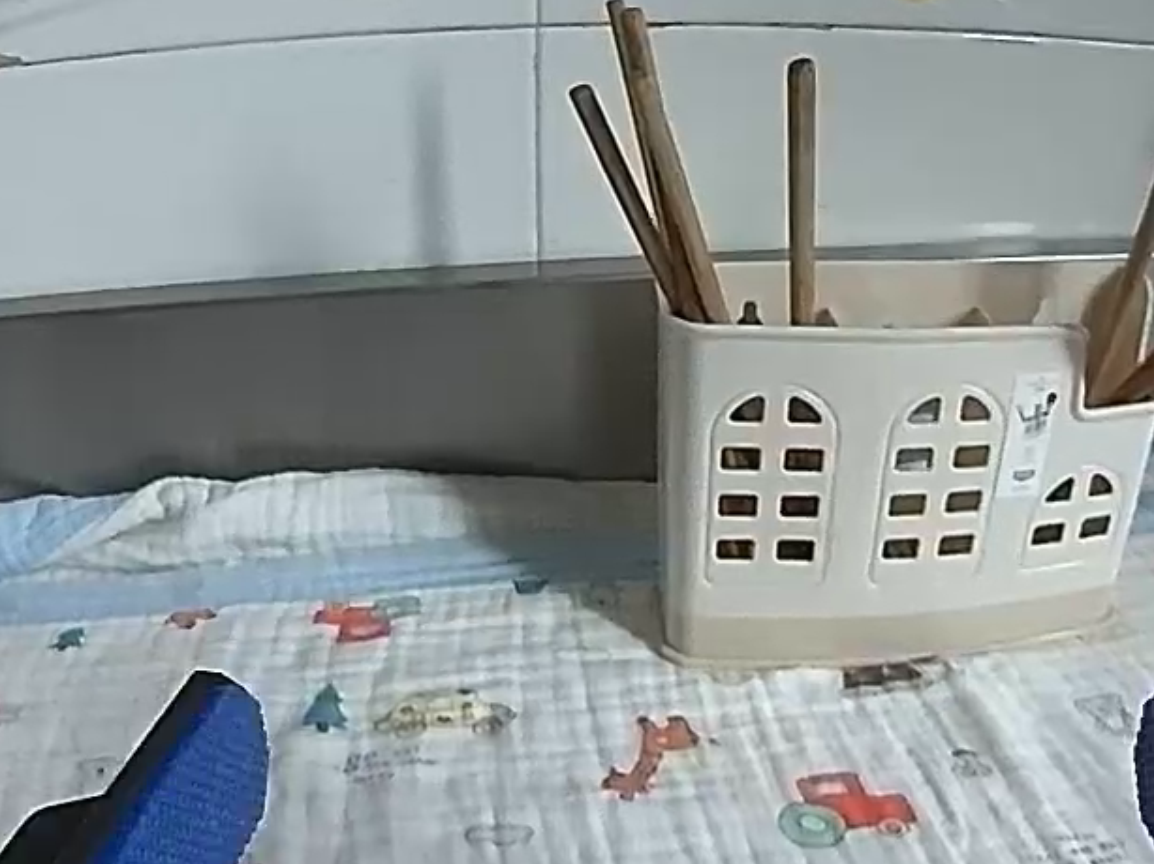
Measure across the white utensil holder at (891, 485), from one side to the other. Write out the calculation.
True size ≈ 15.4 cm
Edges: (911, 263), (911, 656)
Apparent size = 656 − 263 = 393 px
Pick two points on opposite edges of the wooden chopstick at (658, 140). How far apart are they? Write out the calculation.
True size ≈ 10.6 cm
Edges: (621, 0), (706, 320)
Apparent size = √((706 − 621)² + (320 − 0)²) = 331 px
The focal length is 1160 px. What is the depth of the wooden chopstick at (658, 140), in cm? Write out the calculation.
Depth = focal length × true size / apparent size = 1160 × 10.6 / 331 = 37.1 cm
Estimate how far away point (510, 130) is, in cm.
50.2
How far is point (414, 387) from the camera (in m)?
0.507
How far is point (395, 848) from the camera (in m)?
0.341
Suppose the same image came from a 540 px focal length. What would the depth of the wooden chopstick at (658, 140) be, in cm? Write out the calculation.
Depth = focal length × true size / apparent size = 540 × 10.6 / 331 = 17.3 cm
